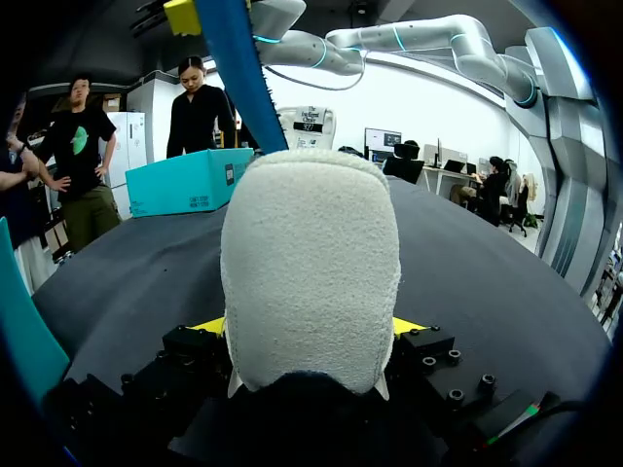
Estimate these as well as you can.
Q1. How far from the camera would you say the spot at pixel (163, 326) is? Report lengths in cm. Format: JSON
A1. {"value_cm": 13.0}

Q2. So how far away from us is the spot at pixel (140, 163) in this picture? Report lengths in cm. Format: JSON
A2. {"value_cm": 215.2}

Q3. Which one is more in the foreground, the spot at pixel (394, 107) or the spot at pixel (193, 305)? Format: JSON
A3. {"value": "spot at pixel (193, 305)"}

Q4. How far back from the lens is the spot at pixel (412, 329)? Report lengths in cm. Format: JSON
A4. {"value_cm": 7.5}

